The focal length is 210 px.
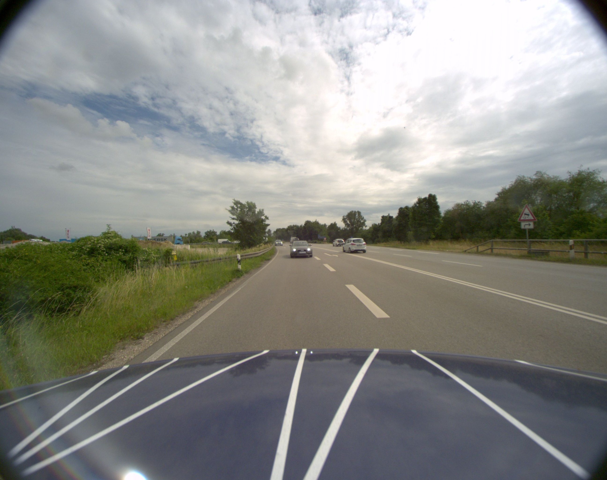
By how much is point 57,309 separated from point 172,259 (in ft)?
23.4

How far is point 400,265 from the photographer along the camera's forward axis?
40.5ft

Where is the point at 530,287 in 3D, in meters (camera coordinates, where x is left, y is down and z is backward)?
(-6.94, 1.37, -6.56)

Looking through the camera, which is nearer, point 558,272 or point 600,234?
point 558,272

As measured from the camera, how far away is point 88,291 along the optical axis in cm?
530

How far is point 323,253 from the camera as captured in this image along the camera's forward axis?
2466cm

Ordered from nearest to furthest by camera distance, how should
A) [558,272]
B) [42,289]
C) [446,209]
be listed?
[42,289], [558,272], [446,209]

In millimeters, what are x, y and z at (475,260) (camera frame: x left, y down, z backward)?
(-11112, 1144, -13877)

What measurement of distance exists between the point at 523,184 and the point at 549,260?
29556mm

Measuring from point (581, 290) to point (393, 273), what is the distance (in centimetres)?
522

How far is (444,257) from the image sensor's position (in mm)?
16049

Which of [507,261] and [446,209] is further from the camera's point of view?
[446,209]

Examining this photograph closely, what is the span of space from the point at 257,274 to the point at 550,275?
12.1 m

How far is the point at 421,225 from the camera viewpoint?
34.1 m

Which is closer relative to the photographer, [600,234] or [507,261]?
[507,261]

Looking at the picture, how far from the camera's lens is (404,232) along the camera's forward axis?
45.6 metres

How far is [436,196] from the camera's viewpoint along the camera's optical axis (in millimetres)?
34096

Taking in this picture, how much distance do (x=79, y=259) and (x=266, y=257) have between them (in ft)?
34.2

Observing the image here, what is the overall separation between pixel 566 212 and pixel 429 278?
33666 mm

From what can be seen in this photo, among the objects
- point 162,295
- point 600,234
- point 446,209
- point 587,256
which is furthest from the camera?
point 446,209

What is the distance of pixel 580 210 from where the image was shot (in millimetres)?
22717

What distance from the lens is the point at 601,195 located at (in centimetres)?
2488

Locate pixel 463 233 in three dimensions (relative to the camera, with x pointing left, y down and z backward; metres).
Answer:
(-28.86, -1.57, -38.76)
